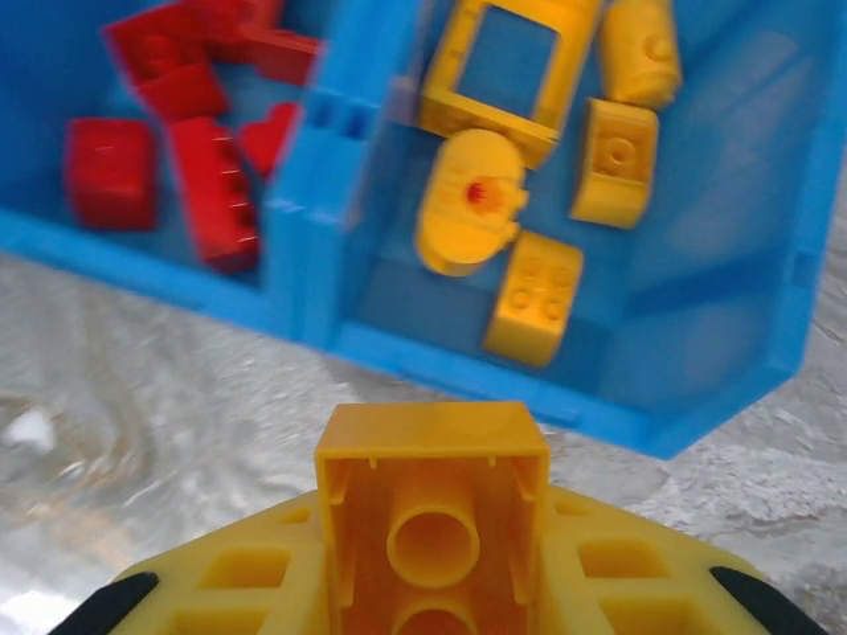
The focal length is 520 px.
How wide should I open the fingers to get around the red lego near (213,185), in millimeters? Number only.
28
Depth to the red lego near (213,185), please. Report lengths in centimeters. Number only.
22.4
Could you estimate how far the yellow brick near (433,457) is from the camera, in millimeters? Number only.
72
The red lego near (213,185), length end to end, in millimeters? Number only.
70
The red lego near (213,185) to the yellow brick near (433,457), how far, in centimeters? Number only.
19.4
